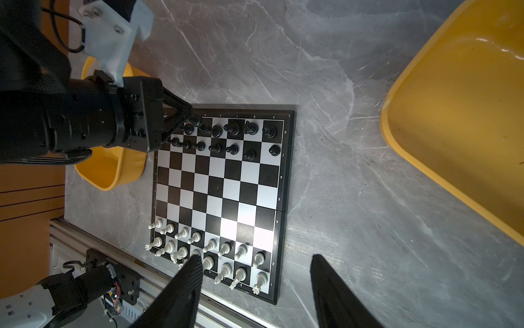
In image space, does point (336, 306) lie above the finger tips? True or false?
false

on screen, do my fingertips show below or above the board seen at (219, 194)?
below

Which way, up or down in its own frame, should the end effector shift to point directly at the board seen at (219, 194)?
down

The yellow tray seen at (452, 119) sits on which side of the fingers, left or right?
right

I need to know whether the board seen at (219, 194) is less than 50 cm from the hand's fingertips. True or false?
true

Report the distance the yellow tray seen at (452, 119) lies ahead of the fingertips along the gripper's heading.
14.6 cm

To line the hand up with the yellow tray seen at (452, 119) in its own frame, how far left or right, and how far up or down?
right: 23.0 cm and up: 3.0 cm

